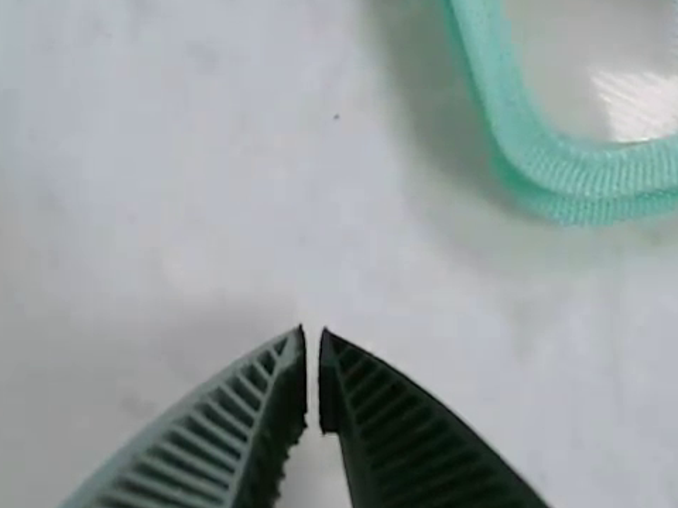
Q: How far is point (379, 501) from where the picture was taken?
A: 92mm
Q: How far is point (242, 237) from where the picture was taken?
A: 183mm
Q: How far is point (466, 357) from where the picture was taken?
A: 183mm
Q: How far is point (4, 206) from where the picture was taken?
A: 185mm
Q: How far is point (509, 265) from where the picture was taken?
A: 186mm
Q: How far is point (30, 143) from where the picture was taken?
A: 185mm
